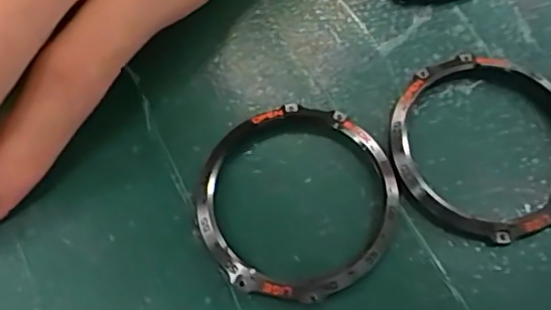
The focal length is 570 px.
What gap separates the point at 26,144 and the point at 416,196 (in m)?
0.090

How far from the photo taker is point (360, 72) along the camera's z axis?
0.494ft

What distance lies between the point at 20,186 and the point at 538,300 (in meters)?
0.121

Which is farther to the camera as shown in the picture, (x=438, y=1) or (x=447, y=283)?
(x=438, y=1)

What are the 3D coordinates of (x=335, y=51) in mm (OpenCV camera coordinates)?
(16, -28, 154)

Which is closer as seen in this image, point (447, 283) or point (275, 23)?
point (447, 283)

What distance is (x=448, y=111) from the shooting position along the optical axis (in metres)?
0.147

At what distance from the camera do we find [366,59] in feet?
0.498

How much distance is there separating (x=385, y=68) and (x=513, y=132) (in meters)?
0.036

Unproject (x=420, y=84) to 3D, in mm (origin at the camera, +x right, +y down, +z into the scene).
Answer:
(37, -18, 144)

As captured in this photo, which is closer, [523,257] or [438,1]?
[523,257]

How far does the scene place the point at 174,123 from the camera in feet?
0.479

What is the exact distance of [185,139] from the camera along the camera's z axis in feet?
0.472

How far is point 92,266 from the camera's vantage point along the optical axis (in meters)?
0.137

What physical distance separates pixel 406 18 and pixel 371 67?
1.7cm

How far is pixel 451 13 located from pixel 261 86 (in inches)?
2.19

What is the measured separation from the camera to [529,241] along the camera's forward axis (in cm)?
13.2

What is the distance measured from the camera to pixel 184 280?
0.132 meters

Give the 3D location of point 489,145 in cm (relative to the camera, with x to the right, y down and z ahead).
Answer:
(5.4, -0.2, 14.3)

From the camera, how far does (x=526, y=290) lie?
0.417 ft
